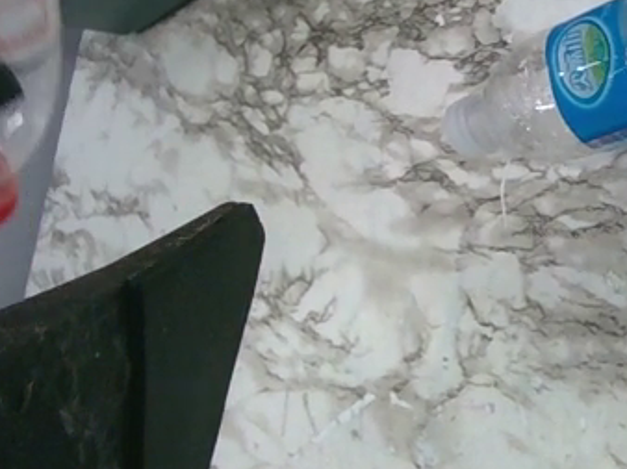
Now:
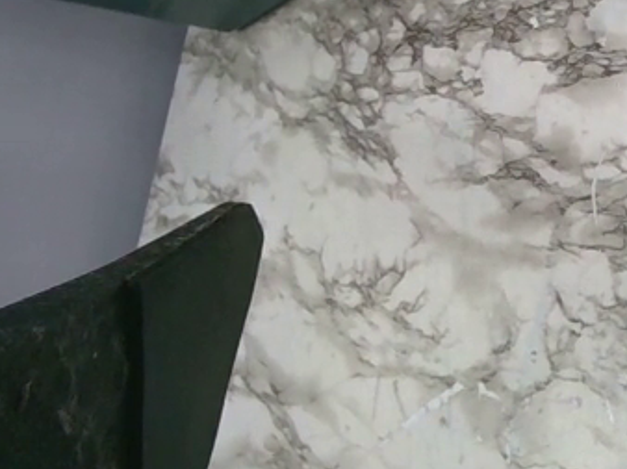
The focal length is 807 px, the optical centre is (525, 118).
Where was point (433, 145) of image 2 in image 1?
[339, 148]
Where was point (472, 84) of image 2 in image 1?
[378, 85]
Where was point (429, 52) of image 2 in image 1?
[334, 53]
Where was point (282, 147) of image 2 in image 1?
[184, 154]
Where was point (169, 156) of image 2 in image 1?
[64, 167]
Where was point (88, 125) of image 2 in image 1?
out of view
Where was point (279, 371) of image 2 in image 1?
hidden
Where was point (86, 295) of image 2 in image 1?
on the gripper
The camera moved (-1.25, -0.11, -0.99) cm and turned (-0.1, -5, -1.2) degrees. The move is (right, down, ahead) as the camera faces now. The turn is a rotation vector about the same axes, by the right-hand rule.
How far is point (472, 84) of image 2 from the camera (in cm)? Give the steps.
Match in image 1: (378, 85)
Lens distortion: small
Corrected for the turn = (378, 85) rotated by (0.1, 5, 1.2) degrees = (451, 82)
Parallax in x = 451 - 472 = -21 px
Pixels from centre = 451 - 525 = -74 px
Depth = (focal length · move right - pixels from centre · move ahead) / parallax = (807 · (-1.25) - (-74) · (-0.99)) / (-21) = (-1008.75 - 73.26) / (-21) = -1082.01 / (-21) = 51.5 cm
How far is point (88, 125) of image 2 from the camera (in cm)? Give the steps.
Match in image 1: out of view, so can't triangulate
Estimated depth ≈ 78.7 cm
